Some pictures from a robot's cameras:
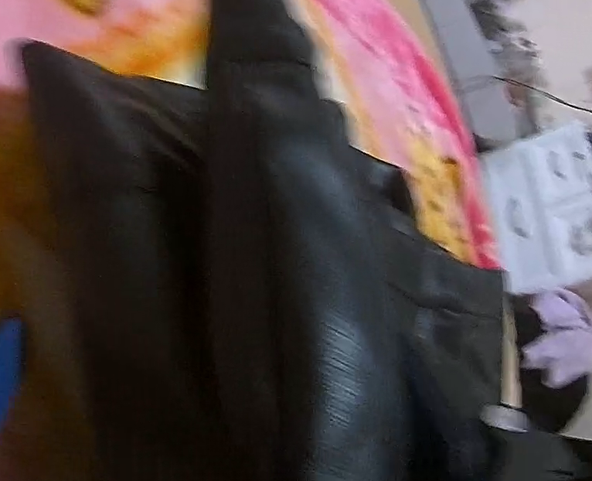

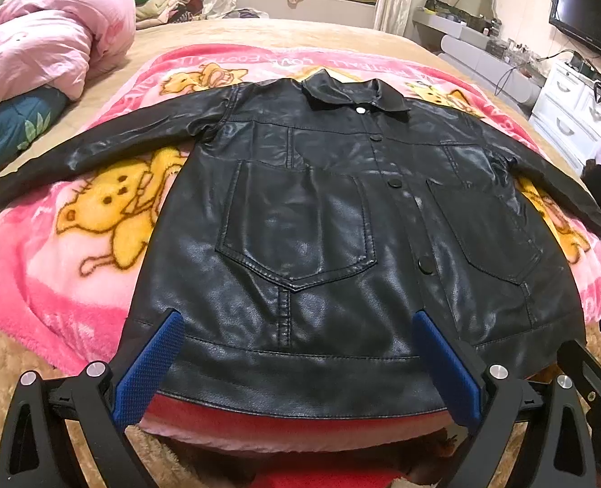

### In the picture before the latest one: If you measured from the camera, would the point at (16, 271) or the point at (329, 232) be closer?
the point at (329, 232)

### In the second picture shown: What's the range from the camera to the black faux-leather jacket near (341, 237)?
about 232 millimetres

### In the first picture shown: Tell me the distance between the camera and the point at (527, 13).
about 2025 millimetres

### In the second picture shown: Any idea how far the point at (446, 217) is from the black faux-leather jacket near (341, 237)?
about 132 millimetres

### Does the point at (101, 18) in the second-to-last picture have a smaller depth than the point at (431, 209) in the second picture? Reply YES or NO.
YES

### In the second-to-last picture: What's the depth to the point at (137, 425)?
about 109 millimetres

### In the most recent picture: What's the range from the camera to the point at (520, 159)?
about 344 millimetres

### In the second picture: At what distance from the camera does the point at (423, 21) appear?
about 1924 millimetres

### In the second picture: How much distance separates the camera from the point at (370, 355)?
about 175 millimetres

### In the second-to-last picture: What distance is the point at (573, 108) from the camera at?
about 1723 millimetres

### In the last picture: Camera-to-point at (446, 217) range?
about 271 millimetres

